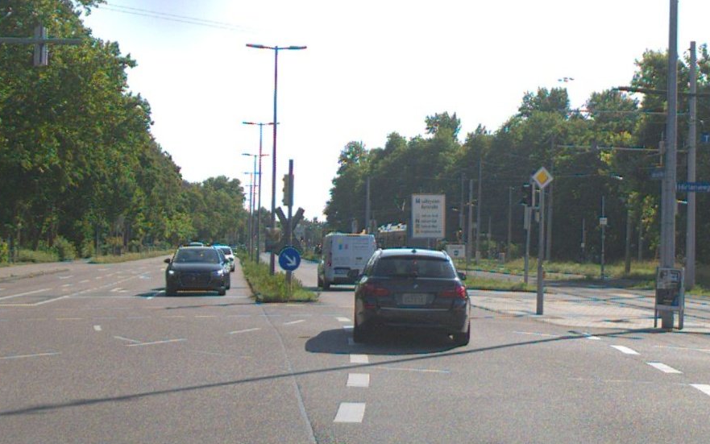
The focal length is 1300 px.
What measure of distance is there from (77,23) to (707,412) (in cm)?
6258

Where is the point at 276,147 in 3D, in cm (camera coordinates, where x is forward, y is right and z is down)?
(4992, -302, -268)

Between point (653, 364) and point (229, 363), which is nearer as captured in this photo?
point (229, 363)

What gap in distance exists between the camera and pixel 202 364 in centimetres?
1732

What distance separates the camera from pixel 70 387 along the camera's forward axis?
14.5 meters

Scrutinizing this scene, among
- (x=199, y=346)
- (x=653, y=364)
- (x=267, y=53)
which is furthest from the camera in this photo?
(x=267, y=53)

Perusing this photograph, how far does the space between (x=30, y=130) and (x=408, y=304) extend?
53.7m

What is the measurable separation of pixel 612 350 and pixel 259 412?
9.89m

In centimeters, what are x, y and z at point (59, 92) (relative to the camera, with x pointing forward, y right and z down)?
(7396, -1658, -692)

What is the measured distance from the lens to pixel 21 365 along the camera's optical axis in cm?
1722

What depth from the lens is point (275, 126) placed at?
164 ft

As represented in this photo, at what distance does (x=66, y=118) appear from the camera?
71986 mm

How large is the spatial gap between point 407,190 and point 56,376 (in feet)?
194

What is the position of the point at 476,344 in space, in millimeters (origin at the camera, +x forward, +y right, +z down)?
(21593, 2034, 1946)

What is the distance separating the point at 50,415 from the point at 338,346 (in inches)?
344

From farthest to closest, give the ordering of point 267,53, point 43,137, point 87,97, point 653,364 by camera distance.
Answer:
point 43,137, point 87,97, point 267,53, point 653,364

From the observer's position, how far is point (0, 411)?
12294mm

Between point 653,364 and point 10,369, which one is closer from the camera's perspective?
point 10,369

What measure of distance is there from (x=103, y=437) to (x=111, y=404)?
2.22 metres

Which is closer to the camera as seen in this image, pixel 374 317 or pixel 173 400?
pixel 173 400

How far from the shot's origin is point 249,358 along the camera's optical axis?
59.6ft

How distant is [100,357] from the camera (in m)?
18.4

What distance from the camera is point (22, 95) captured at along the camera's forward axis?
71450 mm
